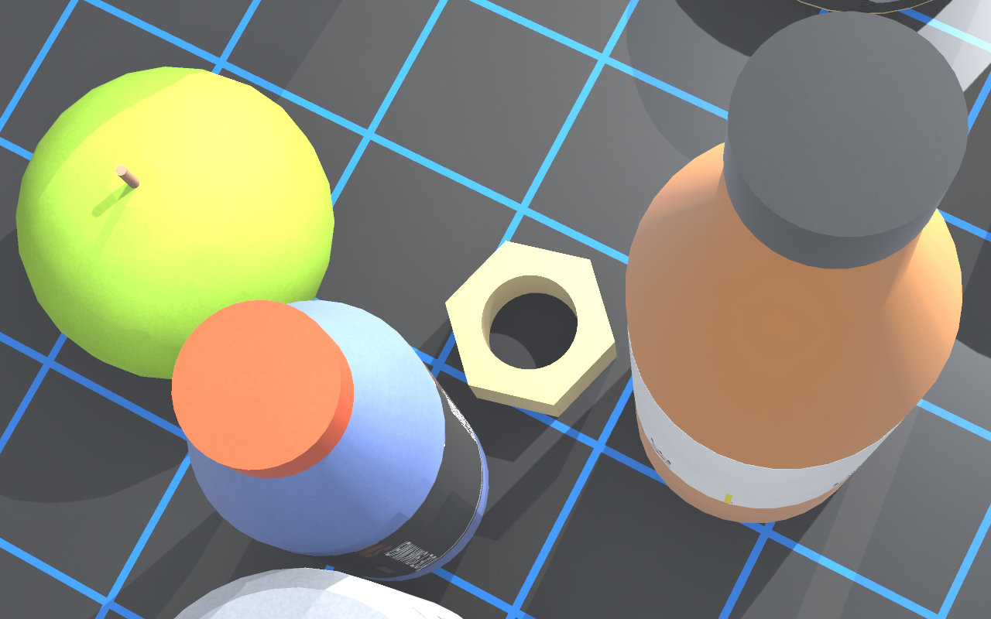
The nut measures 3.8cm across.
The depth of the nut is 43.5cm.
